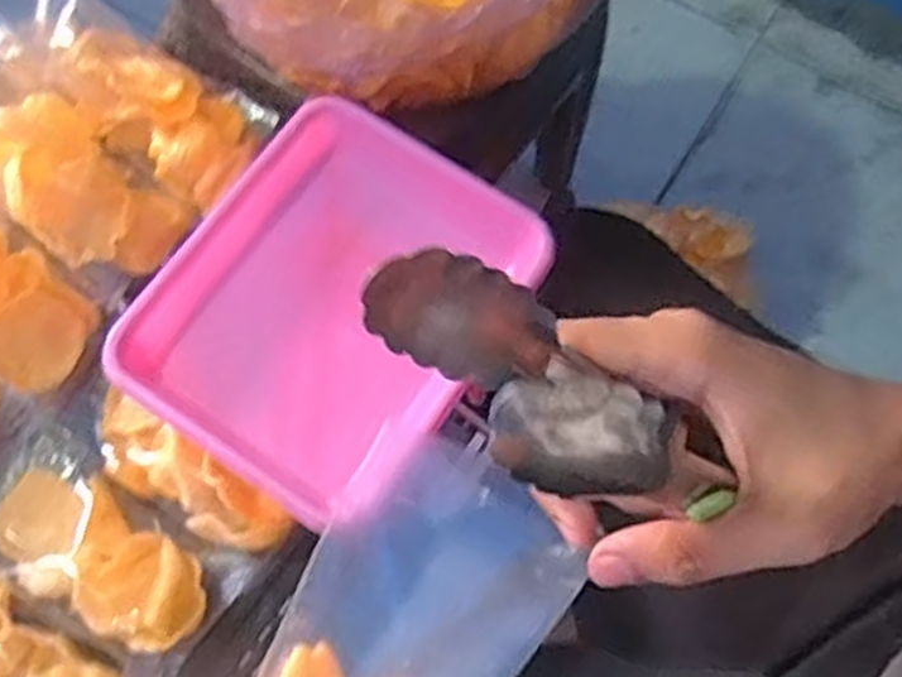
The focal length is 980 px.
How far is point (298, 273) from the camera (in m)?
0.561
